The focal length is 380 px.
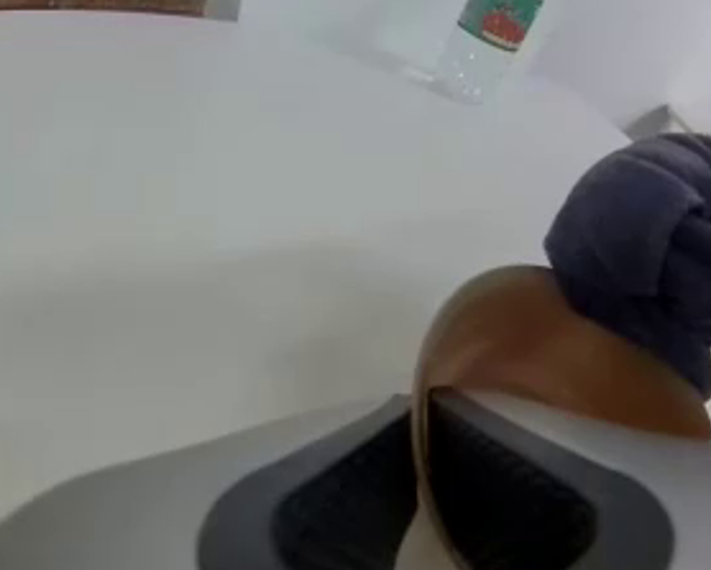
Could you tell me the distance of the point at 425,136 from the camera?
0.263 meters

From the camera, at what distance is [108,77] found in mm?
189

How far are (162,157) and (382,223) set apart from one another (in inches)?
4.55

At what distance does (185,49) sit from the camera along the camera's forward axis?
23.1cm

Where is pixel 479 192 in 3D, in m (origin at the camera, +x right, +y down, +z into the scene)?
(0.083, -0.061, 0.242)

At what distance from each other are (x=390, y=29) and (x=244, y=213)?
0.293 metres

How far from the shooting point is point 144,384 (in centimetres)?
11.9

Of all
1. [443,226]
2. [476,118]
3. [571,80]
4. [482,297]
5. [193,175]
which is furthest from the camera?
[571,80]

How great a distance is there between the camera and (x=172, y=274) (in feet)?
0.468

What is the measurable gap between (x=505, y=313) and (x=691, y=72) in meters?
1.859

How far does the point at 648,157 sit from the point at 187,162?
0.192m

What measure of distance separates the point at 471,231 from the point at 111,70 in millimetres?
242

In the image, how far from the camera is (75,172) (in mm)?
149

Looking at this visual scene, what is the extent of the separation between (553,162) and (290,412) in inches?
12.34

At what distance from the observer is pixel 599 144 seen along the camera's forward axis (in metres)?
0.385

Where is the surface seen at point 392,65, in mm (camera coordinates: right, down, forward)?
(33, -213, 329)

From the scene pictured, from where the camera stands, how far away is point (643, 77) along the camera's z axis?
97.6cm

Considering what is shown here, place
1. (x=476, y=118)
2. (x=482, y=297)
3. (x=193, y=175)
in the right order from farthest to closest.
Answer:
(x=476, y=118)
(x=193, y=175)
(x=482, y=297)

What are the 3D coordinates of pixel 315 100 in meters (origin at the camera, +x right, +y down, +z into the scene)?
(-0.030, -0.126, 0.245)

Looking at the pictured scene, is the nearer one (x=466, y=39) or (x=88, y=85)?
(x=88, y=85)

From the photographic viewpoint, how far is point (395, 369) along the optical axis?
15.2cm

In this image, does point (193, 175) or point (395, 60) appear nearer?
point (193, 175)

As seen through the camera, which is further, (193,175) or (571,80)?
(571,80)
